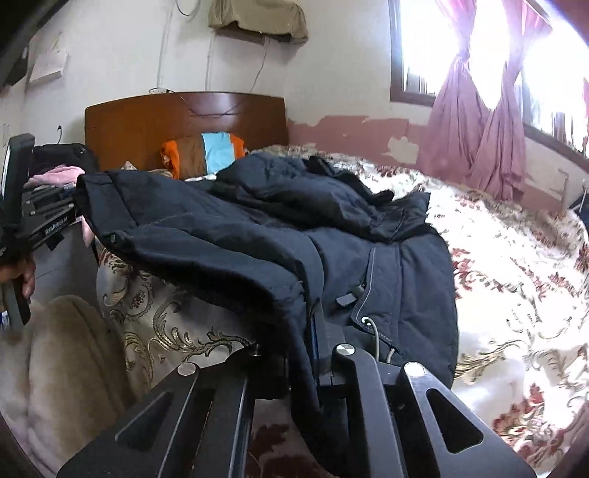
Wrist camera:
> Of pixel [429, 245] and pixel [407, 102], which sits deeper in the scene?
Pixel [407, 102].
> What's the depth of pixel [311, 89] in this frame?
143.2 cm.
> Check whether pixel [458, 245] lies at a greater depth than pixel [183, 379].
Yes.
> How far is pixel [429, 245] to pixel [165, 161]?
121.5 cm.
